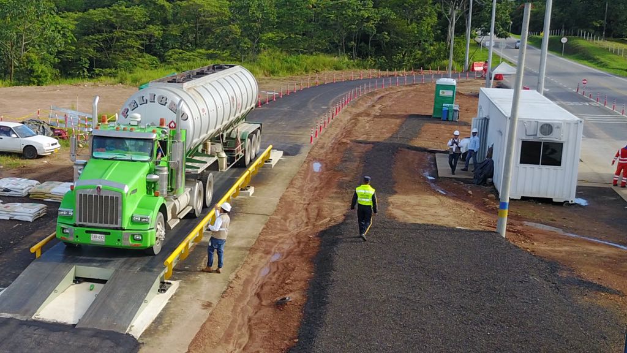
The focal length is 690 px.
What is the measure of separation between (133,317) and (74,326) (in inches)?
43.0

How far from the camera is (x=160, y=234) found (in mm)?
15539

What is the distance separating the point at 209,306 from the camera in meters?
14.5

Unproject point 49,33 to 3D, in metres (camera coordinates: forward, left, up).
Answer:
(60.00, 23.04, 12.49)

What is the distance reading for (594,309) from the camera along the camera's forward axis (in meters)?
13.6

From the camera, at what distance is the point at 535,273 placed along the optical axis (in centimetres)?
1550

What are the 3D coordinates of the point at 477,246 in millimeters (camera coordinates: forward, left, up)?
(17234, -4127, -1745)

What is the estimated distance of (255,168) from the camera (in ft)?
82.5

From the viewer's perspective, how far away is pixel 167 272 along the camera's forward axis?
48.7 ft

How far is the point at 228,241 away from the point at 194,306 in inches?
176

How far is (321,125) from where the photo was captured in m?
37.5

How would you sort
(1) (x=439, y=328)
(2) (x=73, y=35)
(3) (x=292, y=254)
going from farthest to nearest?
(2) (x=73, y=35), (3) (x=292, y=254), (1) (x=439, y=328)

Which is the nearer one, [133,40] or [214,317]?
[214,317]

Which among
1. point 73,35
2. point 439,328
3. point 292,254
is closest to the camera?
point 439,328

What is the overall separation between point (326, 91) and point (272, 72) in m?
10.4

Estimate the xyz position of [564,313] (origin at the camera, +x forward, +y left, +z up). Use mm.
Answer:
(13297, -4868, -2650)

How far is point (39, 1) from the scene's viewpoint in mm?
58625

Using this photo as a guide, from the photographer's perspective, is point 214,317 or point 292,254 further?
point 292,254

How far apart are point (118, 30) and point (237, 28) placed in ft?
42.0

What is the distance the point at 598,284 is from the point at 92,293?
11.1 meters

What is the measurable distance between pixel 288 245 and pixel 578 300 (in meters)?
7.70

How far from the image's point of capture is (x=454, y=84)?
43.1 metres
